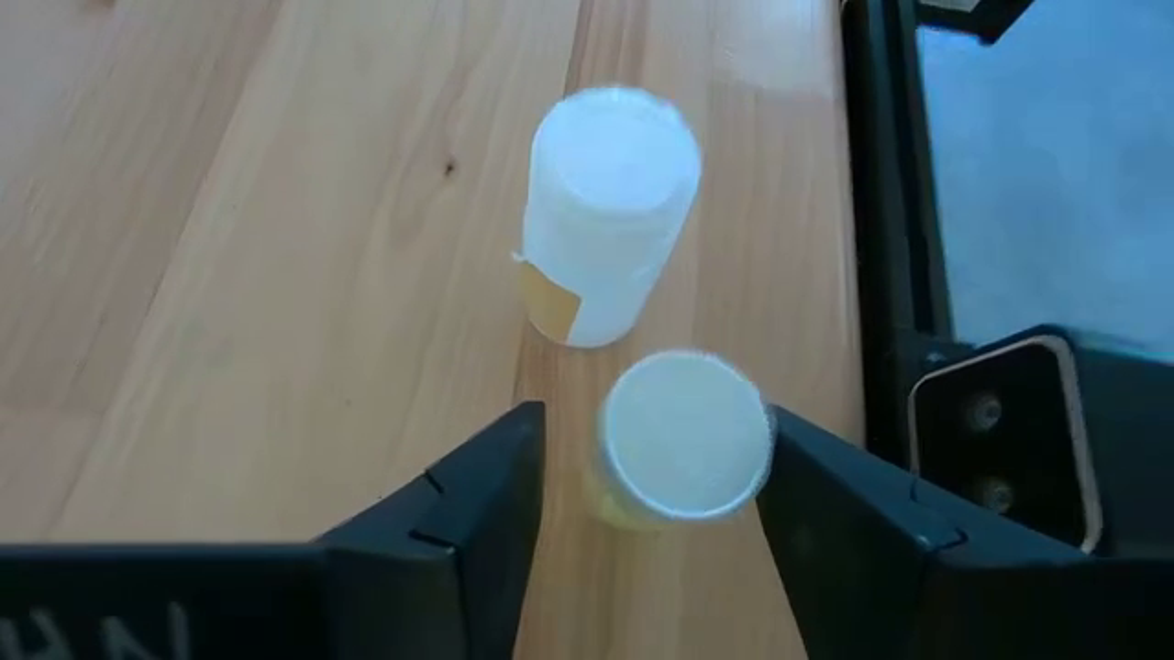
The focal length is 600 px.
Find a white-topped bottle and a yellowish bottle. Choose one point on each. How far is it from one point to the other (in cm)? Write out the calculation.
White-topped bottle: pixel (609, 209), depth ≈ 10.7 cm
Yellowish bottle: pixel (683, 440), depth ≈ 8.8 cm
Offset in the image plane ≈ 4.0 cm
Depth offset = 10.7 − 8.8 = 1.9 cm
Distance = √(offset in the image plane² + depth offset²) = √(4.0² + 1.9²) = 4.4 cm
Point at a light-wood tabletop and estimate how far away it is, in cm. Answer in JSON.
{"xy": [276, 275], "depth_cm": 15.8}
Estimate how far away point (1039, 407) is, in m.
0.116
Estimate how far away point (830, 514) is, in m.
0.074
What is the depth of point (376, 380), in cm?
15.1
